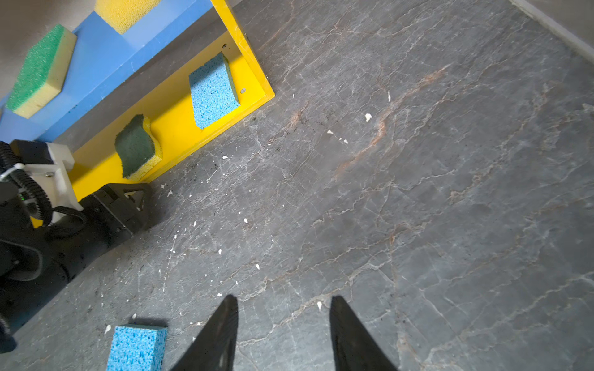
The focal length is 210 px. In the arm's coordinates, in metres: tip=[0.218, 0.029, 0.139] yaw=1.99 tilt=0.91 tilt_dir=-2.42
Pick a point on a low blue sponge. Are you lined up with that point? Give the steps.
Low blue sponge: pixel (139, 342)
Going straight down, the gripper lands at: (334, 289)
Gap right in the picture ≈ -0.237 m
Gap up in the picture ≈ -0.058 m
Picture right, in the arm's axes = (cos(yaw), sin(yaw)) = (cos(1.99), sin(1.99)) = (-0.407, 0.913)
Picture up, in the arm's axes = (-sin(yaw), cos(yaw)) = (-0.913, -0.407)
Move = gap right × picture right + gap up × picture up = -0.237 × (-0.407, 0.913) + (-0.058) × (-0.913, -0.407) = (0.149, -0.193) m
New position = tip + move = (0.218, 0.029) + (0.149, -0.193) = (0.367, -0.164) m
Length of the move = √(0.149² + (-0.193)²) = 0.244 m
Lined up (within 0.02 m)? 0.244 ≥ 0.02, so no
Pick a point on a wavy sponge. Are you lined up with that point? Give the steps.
Wavy sponge: pixel (139, 150)
Going straight down, the gripper lands at: (334, 289)
Gap right in the picture ≈ -0.299 m
Gap up in the picture ≈ 0.192 m
Picture right, in the arm's axes = (cos(yaw), sin(yaw)) = (cos(1.99), sin(1.99)) = (-0.407, 0.913)
Picture up, in the arm's axes = (-sin(yaw), cos(yaw)) = (-0.913, -0.407)
Move = gap right × picture right + gap up × picture up = -0.299 × (-0.407, 0.913) + 0.192 × (-0.913, -0.407) = (-0.054, -0.351) m
New position = tip + move = (0.218, 0.029) + (-0.054, -0.351) = (0.164, -0.322) m
Length of the move = √((-0.054)² + (-0.351)²) = 0.355 m
Lined up (within 0.02 m)? 0.355 ≥ 0.02, so no
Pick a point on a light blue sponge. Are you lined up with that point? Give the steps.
Light blue sponge: pixel (215, 101)
Going straight down, the gripper lands at: (334, 289)
Gap right in the picture ≈ -0.160 m
Gap up in the picture ≈ 0.249 m
Picture right, in the arm's axes = (cos(yaw), sin(yaw)) = (cos(1.99), sin(1.99)) = (-0.407, 0.913)
Picture up, in the arm's axes = (-sin(yaw), cos(yaw)) = (-0.913, -0.407)
Move = gap right × picture right + gap up × picture up = -0.160 × (-0.407, 0.913) + 0.249 × (-0.913, -0.407) = (-0.162, -0.247) m
New position = tip + move = (0.218, 0.029) + (-0.162, -0.247) = (0.056, -0.218) m
Length of the move = √((-0.162)² + (-0.247)²) = 0.295 m
Lined up (within 0.02 m)? 0.295 ≥ 0.02, so no
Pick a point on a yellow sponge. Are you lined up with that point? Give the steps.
Yellow sponge: pixel (120, 13)
Going straight down, the gripper lands at: (334, 289)
Gap right in the picture ≈ -0.181 m
Gap up in the picture ≈ 0.257 m
Picture right, in the arm's axes = (cos(yaw), sin(yaw)) = (cos(1.99), sin(1.99)) = (-0.407, 0.913)
Picture up, in the arm's axes = (-sin(yaw), cos(yaw)) = (-0.913, -0.407)
Move = gap right × picture right + gap up × picture up = -0.181 × (-0.407, 0.913) + 0.257 × (-0.913, -0.407) = (-0.161, -0.270) m
New position = tip + move = (0.218, 0.029) + (-0.161, -0.270) = (0.057, -0.241) m
Length of the move = √((-0.161)² + (-0.270)²) = 0.314 m
Lined up (within 0.02 m)? 0.314 ≥ 0.02, so no
